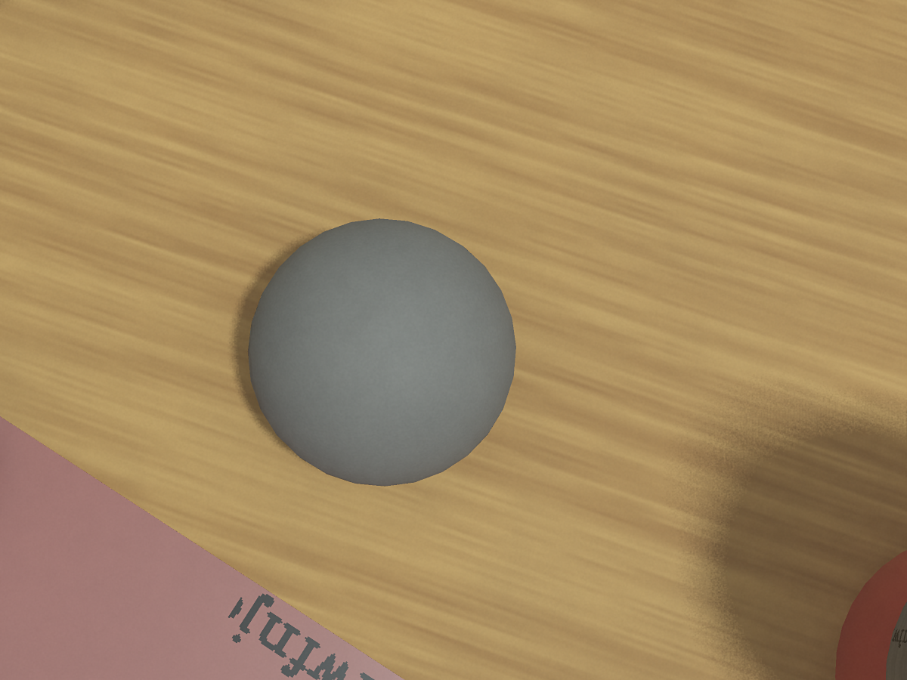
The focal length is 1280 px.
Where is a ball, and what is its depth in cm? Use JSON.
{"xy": [382, 352], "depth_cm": 28.8}
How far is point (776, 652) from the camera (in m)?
0.340
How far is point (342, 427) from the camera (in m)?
0.293
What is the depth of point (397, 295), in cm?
29.1
